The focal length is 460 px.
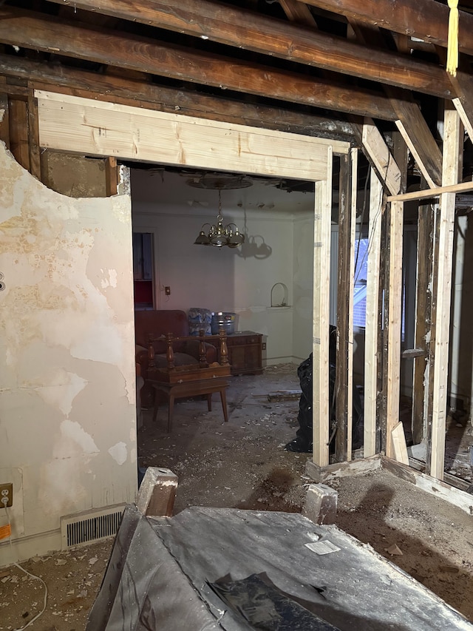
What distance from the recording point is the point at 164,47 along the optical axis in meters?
2.19

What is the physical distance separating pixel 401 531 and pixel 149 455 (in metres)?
2.14

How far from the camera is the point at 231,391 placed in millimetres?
6312

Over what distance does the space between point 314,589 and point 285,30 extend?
2124 mm

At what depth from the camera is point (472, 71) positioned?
8.66 ft

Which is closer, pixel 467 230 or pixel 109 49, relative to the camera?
pixel 109 49

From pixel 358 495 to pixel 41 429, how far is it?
7.23ft

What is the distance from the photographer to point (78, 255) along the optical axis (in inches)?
102

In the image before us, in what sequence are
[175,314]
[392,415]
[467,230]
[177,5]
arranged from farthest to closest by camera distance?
[175,314] → [467,230] → [392,415] → [177,5]

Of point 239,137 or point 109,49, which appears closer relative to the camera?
point 109,49

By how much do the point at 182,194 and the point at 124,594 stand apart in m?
5.63

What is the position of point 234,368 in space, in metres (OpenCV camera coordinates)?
(-0.03, 0.83, 7.25)

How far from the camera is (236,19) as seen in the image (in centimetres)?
185

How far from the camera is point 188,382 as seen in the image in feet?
15.3

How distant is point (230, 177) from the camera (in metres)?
4.54

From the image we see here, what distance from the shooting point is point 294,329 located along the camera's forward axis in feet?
27.2

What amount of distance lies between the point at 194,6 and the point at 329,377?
2.97 m

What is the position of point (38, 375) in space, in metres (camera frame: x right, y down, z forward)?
(-1.09, 0.33, 2.52)

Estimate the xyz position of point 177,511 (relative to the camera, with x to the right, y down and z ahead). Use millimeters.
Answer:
(-389, 1295, 3033)

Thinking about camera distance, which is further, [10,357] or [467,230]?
[467,230]

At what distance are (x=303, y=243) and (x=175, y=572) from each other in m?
7.09

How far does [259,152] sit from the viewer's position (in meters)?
3.08

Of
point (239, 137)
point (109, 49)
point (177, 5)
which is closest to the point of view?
point (177, 5)
